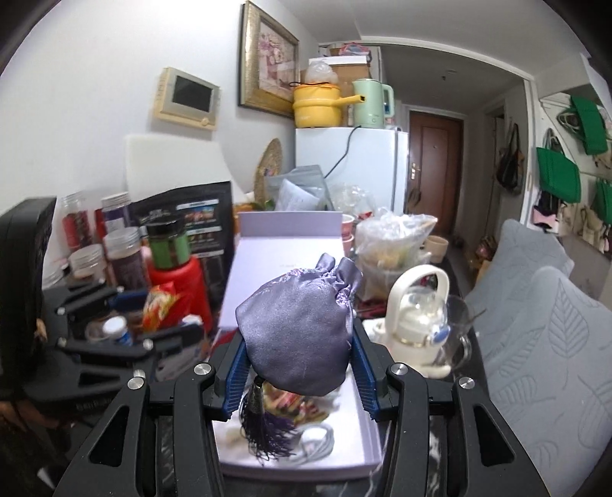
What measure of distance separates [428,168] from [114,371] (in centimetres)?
402.9

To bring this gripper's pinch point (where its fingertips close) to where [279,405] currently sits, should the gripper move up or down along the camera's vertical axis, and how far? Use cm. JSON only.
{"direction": "down", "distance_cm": 13.7}

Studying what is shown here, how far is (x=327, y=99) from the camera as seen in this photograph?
83.9cm

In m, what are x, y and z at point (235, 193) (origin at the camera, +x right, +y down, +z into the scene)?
(-0.194, -0.201, 0.659)

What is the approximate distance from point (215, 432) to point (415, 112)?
4.13 metres

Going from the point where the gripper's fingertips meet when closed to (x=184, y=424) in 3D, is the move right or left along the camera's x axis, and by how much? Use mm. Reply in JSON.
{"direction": "left", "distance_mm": 34}

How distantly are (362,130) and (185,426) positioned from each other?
1068 mm

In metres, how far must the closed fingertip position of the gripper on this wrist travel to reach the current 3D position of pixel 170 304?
0.09

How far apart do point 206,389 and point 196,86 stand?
0.73 m

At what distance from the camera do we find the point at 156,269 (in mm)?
344

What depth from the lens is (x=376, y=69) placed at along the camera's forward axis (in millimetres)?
1183

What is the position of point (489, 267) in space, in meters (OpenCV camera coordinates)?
(0.748, 0.024, 0.714)

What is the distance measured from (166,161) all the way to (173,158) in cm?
2.6

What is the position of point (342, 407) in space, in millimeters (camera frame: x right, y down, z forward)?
(60, 209, 287)

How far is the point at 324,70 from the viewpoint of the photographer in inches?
29.39

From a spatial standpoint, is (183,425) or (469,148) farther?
(469,148)

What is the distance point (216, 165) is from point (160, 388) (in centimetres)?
71.3

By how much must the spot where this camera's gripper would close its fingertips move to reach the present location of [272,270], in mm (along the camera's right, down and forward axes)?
(-56, -18, 317)

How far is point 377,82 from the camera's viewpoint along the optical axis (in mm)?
787

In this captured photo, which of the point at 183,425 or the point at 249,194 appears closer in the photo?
the point at 183,425

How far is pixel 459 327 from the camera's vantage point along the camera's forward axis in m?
0.28

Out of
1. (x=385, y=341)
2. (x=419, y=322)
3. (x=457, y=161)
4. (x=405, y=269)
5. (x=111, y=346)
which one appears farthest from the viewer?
(x=457, y=161)

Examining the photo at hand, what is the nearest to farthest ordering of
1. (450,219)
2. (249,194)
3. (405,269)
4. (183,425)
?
1. (183,425)
2. (405,269)
3. (249,194)
4. (450,219)

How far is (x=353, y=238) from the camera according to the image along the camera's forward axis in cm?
54.0

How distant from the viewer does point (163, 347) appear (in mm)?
125

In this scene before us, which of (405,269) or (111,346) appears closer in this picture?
(111,346)

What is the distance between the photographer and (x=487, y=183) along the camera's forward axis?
7.127 ft
